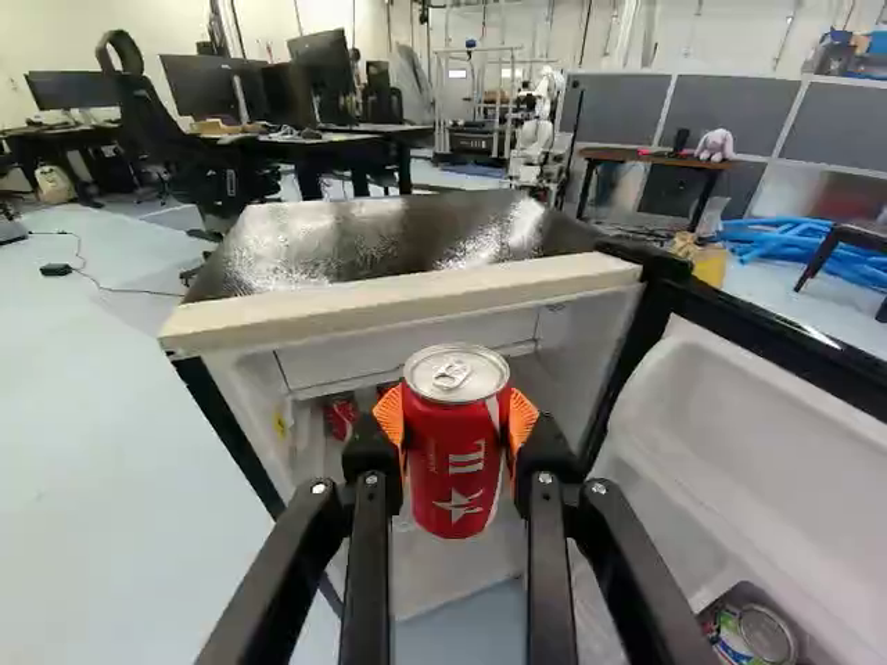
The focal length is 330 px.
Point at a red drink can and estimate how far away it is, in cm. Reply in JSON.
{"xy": [458, 388], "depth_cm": 16.1}
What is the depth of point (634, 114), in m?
2.771
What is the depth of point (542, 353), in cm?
56.8
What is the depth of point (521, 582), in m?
0.799
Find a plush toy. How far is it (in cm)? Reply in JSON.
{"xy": [715, 146], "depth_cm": 238.7}
